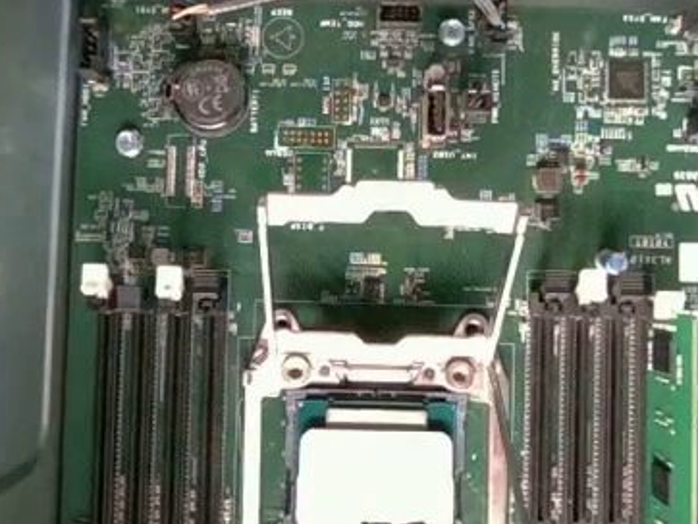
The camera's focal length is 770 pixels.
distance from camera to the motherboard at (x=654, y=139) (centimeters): 22
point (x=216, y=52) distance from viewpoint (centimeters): 22
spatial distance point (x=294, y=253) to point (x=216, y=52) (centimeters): 6
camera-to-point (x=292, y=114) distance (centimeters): 22
